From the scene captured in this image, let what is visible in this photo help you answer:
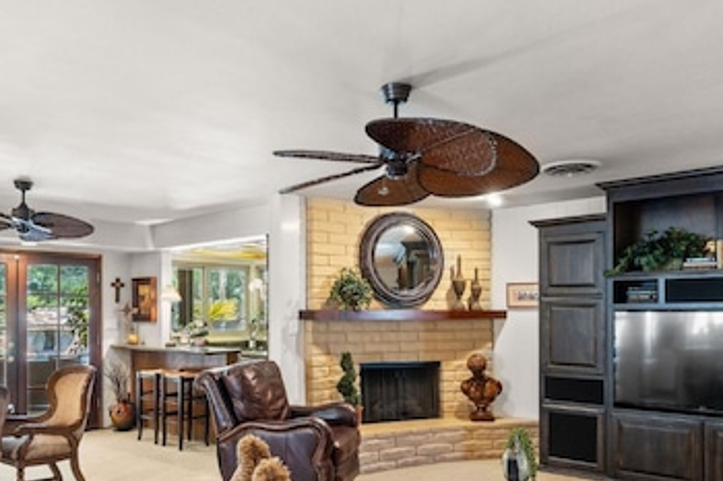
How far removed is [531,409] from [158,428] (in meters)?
3.70

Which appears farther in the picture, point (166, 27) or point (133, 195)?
point (133, 195)

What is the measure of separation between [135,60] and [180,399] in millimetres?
4197

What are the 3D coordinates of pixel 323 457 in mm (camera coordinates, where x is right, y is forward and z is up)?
(-248, 4027, -1393)

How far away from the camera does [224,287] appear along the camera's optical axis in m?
9.46

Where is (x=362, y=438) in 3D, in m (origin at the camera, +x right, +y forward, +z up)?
(0.00, 5.30, -1.67)

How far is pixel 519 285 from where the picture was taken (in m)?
6.35

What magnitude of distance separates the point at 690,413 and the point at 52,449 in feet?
14.7

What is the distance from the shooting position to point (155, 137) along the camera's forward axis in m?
3.93

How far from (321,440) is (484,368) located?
8.25 feet

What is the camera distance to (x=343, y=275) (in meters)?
5.85

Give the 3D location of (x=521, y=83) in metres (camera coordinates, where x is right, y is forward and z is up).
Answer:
(0.73, 3.10, 0.70)

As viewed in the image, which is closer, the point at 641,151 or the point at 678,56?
the point at 678,56

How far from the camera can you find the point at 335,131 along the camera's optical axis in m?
3.83

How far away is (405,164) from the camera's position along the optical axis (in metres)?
2.75

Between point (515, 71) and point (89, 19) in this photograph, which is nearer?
point (89, 19)

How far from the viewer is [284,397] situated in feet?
15.9

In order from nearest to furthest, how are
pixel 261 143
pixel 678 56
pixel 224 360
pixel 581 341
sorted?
1. pixel 678 56
2. pixel 261 143
3. pixel 581 341
4. pixel 224 360

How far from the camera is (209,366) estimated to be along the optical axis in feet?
21.5

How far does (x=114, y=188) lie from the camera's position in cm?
543

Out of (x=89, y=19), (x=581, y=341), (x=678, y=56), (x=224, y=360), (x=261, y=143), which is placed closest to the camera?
(x=89, y=19)

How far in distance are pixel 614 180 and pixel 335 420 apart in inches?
112

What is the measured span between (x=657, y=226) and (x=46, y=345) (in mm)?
6192
